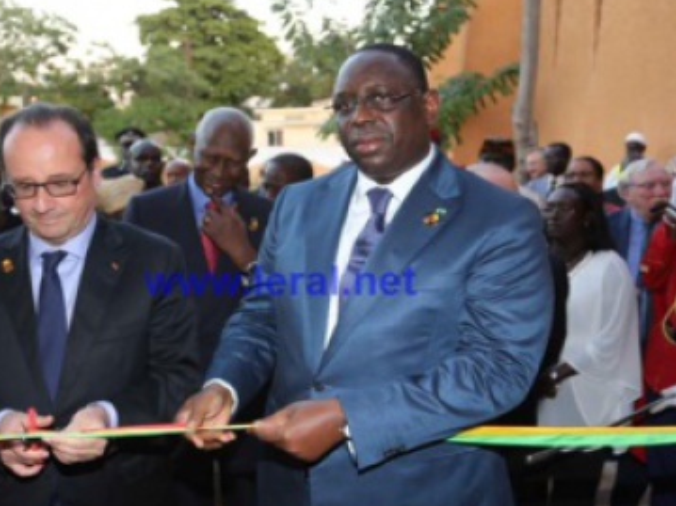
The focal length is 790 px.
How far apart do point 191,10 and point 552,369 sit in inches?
1594

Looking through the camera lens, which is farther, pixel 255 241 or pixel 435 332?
pixel 255 241

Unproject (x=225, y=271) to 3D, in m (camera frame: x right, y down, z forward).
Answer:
(-0.56, 0.09, 3.89)

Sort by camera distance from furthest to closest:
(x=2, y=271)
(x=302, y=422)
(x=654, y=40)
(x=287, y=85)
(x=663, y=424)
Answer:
1. (x=287, y=85)
2. (x=654, y=40)
3. (x=663, y=424)
4. (x=2, y=271)
5. (x=302, y=422)

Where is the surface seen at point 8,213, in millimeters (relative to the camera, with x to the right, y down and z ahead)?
(-1816, -219, 4236)

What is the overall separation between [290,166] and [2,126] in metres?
2.90

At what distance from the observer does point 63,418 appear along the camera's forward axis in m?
2.36

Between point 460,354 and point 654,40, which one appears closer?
point 460,354

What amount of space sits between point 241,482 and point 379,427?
5.99 feet

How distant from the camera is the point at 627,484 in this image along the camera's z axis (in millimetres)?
4618

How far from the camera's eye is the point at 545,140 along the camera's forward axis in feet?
49.4

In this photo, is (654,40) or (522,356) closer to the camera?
(522,356)

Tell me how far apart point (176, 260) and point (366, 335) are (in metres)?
0.81

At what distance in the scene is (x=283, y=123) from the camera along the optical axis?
4696cm

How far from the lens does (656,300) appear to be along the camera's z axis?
13.8 ft

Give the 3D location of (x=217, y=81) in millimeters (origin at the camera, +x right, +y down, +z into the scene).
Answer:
(-6306, -8927, 41077)

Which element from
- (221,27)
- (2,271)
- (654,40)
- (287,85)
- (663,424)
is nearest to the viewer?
(2,271)

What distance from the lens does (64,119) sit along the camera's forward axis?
7.85 feet

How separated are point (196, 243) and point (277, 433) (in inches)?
80.5

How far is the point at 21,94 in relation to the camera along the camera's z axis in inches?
1341

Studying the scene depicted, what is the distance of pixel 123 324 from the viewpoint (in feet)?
8.00

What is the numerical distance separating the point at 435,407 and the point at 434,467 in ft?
0.83

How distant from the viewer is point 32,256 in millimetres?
2496
